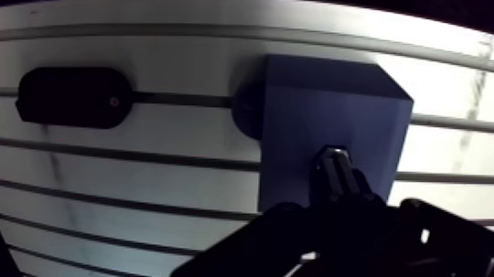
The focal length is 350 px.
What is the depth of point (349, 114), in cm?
16.8
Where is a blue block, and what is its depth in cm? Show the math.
Position in the image: (338, 104)
Edges: (263, 132), (404, 139)
Size in the image = √((404 − 263)² + (139 − 132)²) = 141 px
Real size ≈ 7.3 cm
Depth = focal length × real size ÷ size in the image = 350 × 7.3 ÷ 141 = 18.1 cm
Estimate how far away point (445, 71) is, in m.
0.226
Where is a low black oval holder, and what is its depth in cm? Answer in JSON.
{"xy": [70, 96], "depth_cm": 22.6}
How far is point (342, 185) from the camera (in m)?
0.149
